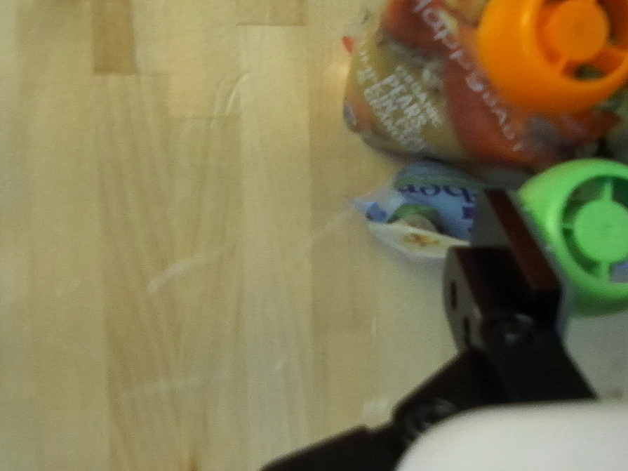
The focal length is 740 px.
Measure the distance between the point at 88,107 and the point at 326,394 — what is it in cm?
15.4

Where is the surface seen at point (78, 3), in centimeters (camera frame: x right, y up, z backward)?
(-9.2, 9.0, -28.6)

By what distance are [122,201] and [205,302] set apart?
0.053 m

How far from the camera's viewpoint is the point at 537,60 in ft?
0.493

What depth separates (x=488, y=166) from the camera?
21.7 cm

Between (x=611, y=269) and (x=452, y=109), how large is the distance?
7.4cm

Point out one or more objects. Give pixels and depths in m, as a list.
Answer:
- light green cap (603, 234): 0.152 m

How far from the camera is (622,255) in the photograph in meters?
0.151

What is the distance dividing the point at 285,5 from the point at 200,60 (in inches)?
1.61

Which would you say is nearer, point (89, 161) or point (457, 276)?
point (457, 276)

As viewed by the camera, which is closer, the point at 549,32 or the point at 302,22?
the point at 549,32

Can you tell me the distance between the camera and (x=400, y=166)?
311 mm

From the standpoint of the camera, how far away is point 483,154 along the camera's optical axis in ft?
0.675

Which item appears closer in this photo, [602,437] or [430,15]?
[602,437]

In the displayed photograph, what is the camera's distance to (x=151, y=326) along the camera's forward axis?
0.301 meters

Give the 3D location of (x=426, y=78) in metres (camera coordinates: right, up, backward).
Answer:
(0.033, 0.046, -0.216)

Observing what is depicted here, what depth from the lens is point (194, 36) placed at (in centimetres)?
29.3

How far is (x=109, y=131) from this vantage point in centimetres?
29.2
